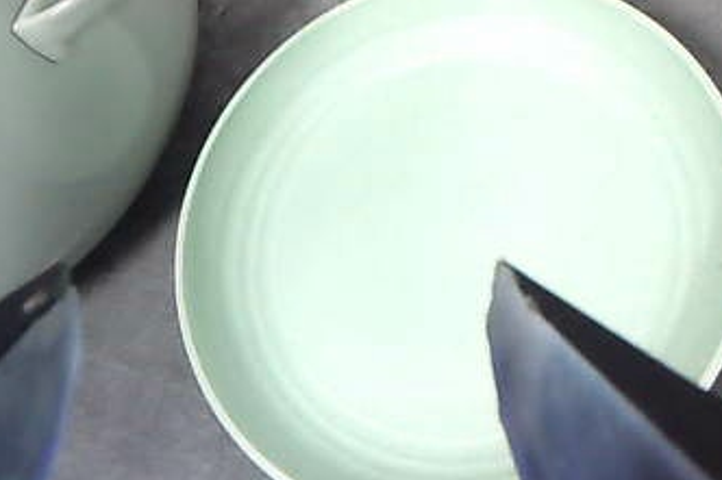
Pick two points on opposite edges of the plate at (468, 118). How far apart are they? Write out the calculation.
Actual size ≈ 19.8 cm
Opposite edges: (220, 421), (696, 63)
Size in pixels = √((696 − 220)² + (421 − 63)²) = 596 px
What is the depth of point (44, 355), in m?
0.11
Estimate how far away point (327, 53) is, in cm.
39.1
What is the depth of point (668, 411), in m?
0.09
